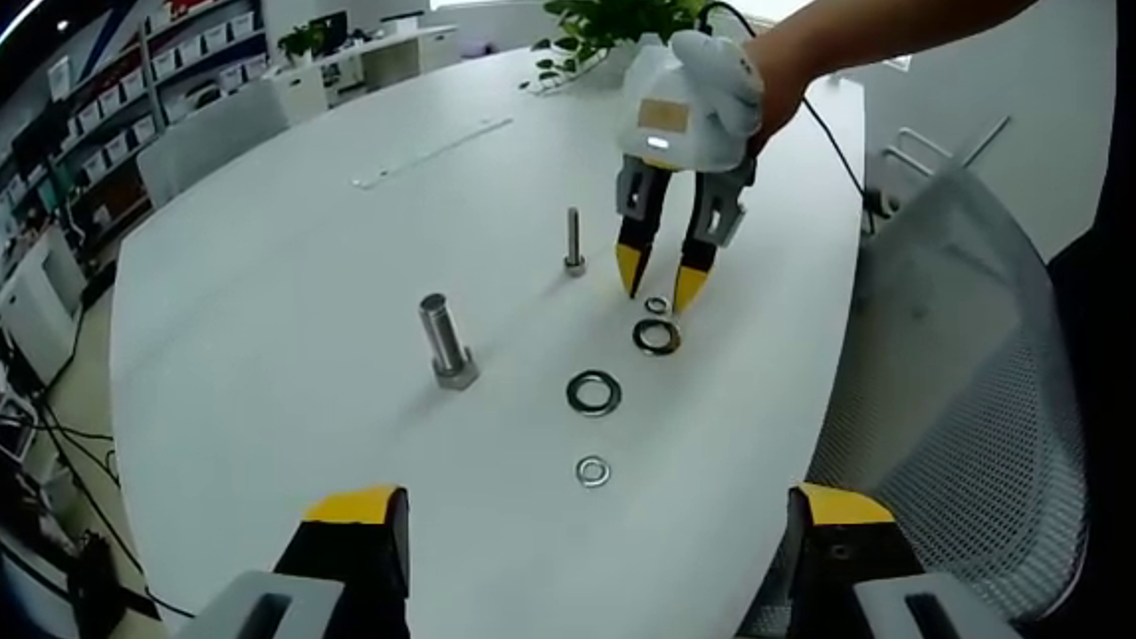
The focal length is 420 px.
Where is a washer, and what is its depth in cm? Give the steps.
Location: (583, 380)
Edge pixels: (568, 392), (621, 392)
Size in pixels = 621 - 568 = 53 px
Actual size ≈ 3.5 cm
Depth = focal length · actual size / size in pixels = 420 · 3.5 / 53 = 27.7 cm
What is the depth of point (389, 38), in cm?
232.9
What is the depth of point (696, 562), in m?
0.190
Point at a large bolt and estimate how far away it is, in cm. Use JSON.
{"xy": [454, 366], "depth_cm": 26.4}
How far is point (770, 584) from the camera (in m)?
0.178
